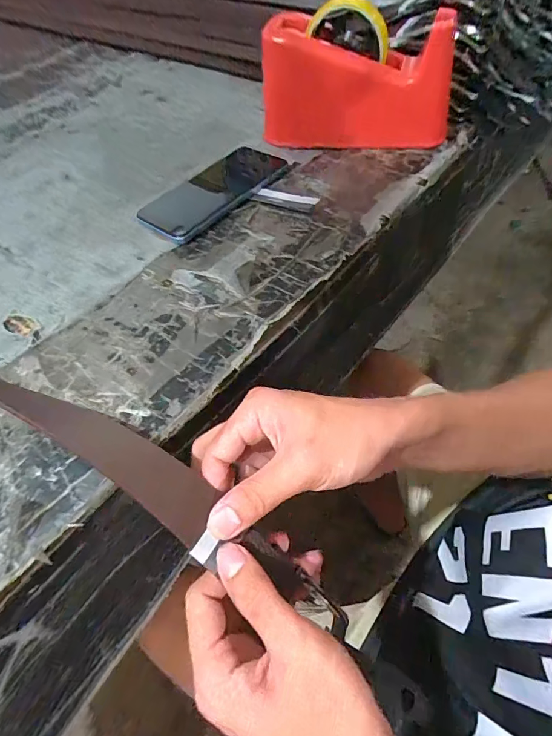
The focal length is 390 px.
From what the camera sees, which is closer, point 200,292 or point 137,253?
point 200,292

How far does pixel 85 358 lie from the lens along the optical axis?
305mm

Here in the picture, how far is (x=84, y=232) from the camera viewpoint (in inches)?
15.68

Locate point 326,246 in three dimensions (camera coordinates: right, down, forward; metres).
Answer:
(0.046, -0.110, 0.356)

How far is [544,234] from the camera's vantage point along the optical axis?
1.372 meters

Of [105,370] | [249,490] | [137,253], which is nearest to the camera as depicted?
[249,490]

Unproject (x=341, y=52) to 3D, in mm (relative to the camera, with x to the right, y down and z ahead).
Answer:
(64, -311, 389)

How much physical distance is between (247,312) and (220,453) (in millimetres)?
122

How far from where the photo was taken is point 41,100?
57.2cm

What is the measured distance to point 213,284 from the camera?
34.2 centimetres

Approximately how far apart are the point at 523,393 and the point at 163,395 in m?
0.268

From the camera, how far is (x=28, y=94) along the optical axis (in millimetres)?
589

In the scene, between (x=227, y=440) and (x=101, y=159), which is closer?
(x=227, y=440)

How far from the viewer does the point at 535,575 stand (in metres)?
0.222

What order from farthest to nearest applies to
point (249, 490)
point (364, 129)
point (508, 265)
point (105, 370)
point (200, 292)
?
point (508, 265) → point (364, 129) → point (200, 292) → point (105, 370) → point (249, 490)

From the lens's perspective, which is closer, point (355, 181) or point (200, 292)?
point (200, 292)

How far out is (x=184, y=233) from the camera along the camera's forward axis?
38.2 cm

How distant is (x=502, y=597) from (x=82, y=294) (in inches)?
15.12

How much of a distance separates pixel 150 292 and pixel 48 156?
0.968ft

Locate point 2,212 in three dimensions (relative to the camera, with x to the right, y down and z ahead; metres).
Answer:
(-0.294, -0.167, 0.423)

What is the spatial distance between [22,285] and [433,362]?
3.758ft

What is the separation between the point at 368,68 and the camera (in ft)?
1.280
